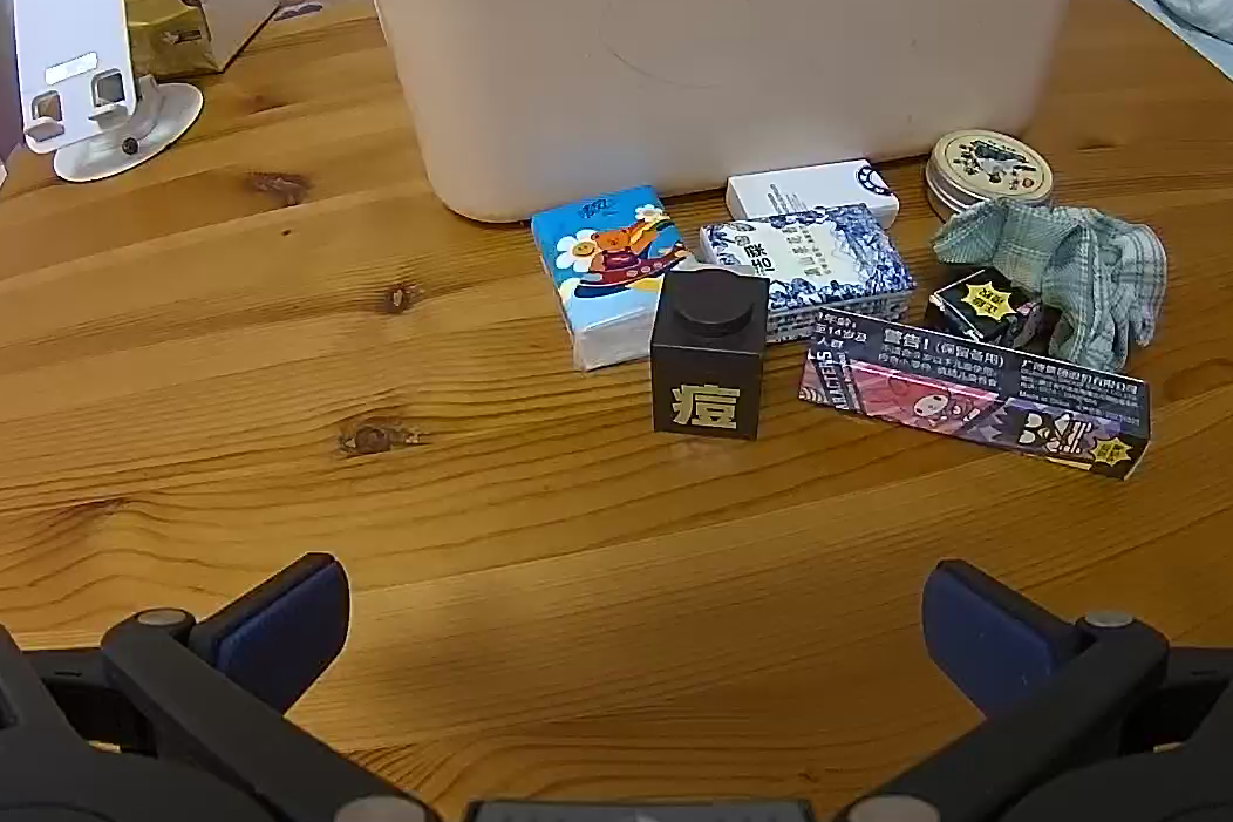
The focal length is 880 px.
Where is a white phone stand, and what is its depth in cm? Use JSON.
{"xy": [87, 110], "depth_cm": 36.1}
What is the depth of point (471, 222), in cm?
34.8
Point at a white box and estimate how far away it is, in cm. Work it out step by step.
Pixel: (836, 184)
Edges: (728, 184), (894, 194)
Apparent span = sqrt((894 - 728)^2 + (194 - 184)^2) = 166 px
Real span: about 6.5 cm
Distance from the camera = focal length * real span / apparent span = 880 * 6.5 / 166 = 34.5 cm
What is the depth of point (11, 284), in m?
0.346
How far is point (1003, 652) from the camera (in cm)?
10.8
